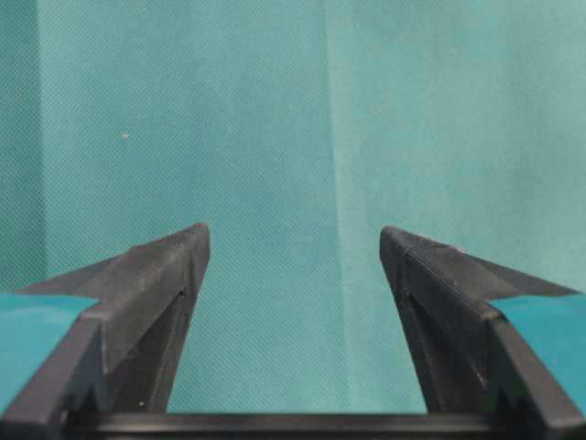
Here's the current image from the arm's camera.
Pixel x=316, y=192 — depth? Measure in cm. 24.3 centimetres
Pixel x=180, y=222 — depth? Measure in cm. 23.9 centimetres
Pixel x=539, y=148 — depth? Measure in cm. 25.1 centimetres
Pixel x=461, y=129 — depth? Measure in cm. 25.0 centimetres
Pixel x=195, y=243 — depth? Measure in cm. 15.9 centimetres
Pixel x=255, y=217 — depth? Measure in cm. 24.1 centimetres
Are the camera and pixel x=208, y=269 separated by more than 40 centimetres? No
